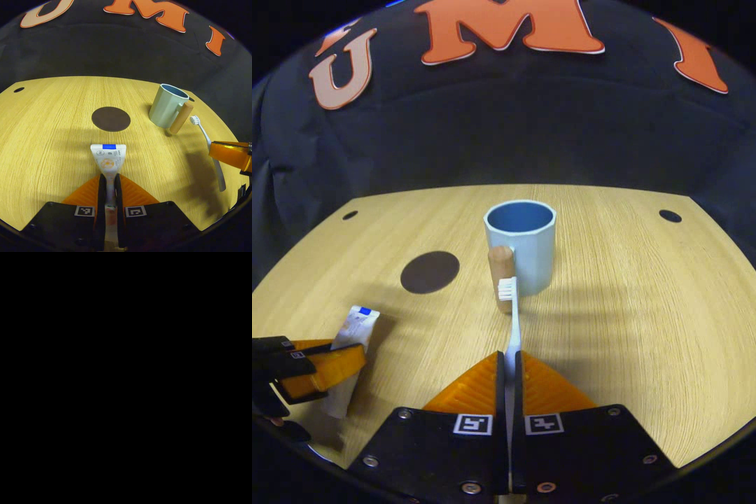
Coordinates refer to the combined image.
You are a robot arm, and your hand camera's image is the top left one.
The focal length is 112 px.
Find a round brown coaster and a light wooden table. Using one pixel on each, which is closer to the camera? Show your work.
Round brown coaster: at (110, 119), depth ≈ 26.9 cm
Light wooden table: at (32, 140), depth ≈ 19.8 cm
Depths: 19.8 < 26.9
Closer to the camera: light wooden table
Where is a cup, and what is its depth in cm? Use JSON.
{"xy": [167, 105], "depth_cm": 22.0}
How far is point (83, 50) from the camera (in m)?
0.340
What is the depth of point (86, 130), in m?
0.237
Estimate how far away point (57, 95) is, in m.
0.333
